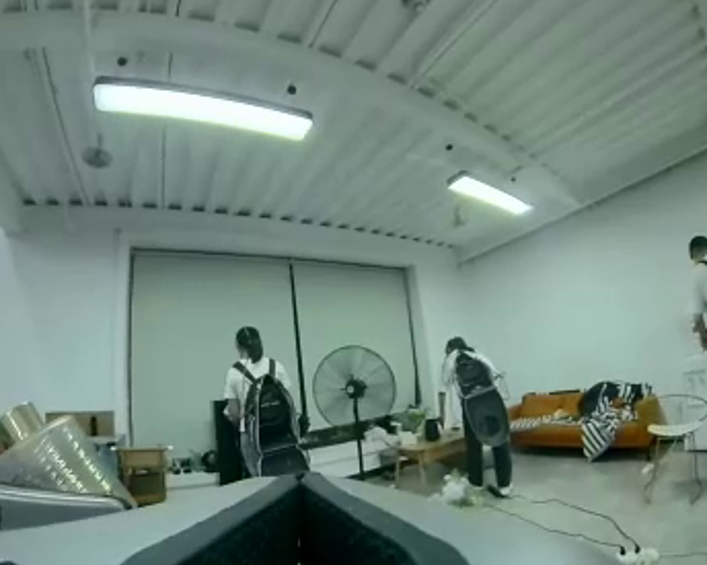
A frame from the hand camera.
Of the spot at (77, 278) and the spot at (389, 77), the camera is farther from the spot at (77, 278).
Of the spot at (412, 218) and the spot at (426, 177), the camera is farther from the spot at (412, 218).
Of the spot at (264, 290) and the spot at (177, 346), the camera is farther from the spot at (264, 290).
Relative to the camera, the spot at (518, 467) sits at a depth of 2.71 metres.
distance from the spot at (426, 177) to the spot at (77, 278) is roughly 3.38 metres
